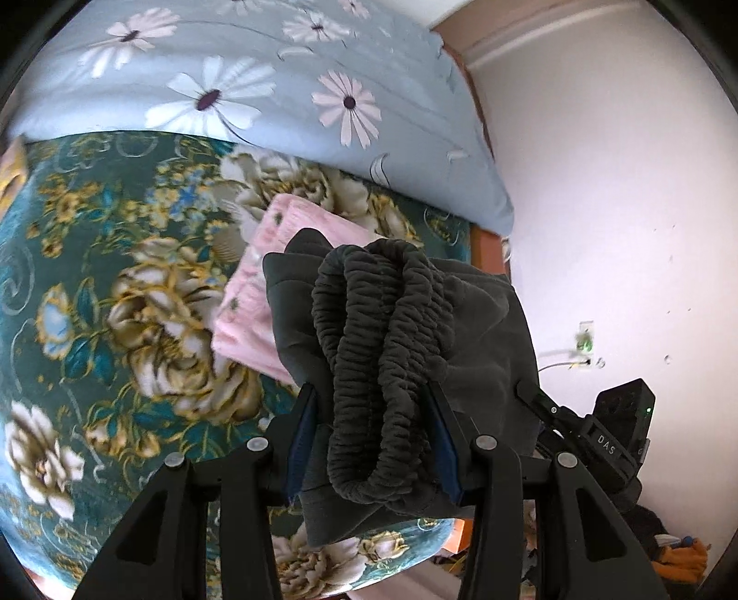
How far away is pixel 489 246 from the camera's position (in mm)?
646

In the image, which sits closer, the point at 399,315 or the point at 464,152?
the point at 399,315

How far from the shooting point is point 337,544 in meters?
0.350

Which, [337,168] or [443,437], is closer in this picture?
[443,437]

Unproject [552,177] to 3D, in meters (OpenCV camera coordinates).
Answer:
(1.162, -0.861, 1.336)

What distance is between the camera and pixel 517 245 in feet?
5.119

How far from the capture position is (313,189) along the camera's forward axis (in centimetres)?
40.8

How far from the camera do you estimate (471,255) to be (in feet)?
2.044

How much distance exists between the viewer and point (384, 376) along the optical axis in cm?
11.2

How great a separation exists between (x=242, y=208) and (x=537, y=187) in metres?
1.790

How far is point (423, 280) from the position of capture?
0.128m

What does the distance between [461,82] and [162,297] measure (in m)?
1.003

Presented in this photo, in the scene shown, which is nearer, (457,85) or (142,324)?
(142,324)

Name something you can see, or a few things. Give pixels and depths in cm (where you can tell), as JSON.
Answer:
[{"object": "bunched elastic waistband", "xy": [369, 342], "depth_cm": 12.0}, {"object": "light blue daisy-print quilt", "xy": [258, 93], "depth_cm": 31.1}, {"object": "white wall", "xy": [623, 208]}]

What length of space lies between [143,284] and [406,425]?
0.330 meters

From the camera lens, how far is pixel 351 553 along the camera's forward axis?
0.361 m

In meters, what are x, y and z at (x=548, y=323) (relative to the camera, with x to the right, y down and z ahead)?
(1.027, 0.048, 1.365)

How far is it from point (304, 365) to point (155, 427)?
26.9cm
